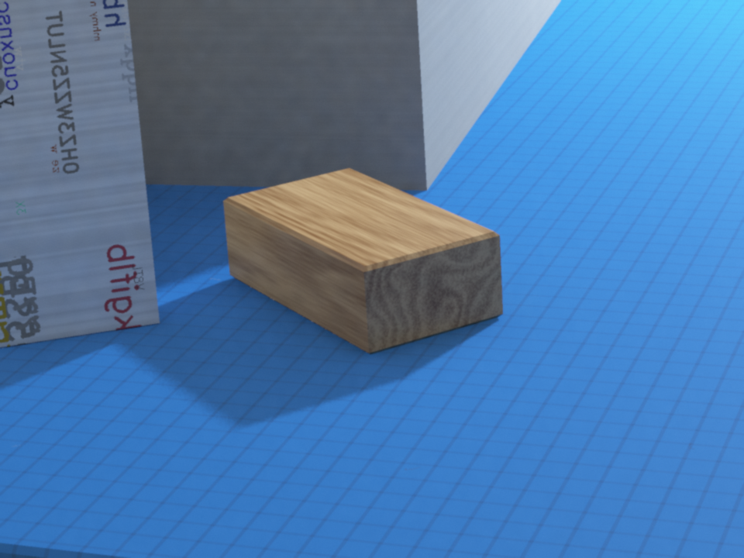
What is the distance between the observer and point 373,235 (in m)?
0.76

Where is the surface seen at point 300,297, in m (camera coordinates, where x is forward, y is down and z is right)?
(0.776, 0.007, -0.026)

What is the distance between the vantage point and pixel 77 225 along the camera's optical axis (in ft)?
2.50

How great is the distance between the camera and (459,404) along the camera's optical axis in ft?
2.29

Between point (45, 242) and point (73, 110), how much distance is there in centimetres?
4.9

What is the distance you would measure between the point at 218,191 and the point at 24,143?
0.19 metres

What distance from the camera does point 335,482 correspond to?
25.62 inches

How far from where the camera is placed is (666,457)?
653 millimetres

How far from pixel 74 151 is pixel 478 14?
0.30 meters

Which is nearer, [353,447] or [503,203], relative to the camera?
[353,447]

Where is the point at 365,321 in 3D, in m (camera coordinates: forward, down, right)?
(0.738, 0.014, -0.002)

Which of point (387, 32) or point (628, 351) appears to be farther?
point (387, 32)

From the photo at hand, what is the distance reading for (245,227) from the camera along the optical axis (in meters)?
0.80

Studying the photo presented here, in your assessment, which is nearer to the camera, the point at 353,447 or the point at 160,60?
the point at 353,447

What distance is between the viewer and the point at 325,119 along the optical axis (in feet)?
2.98

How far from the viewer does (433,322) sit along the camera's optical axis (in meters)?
0.75

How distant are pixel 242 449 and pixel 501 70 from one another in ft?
1.38
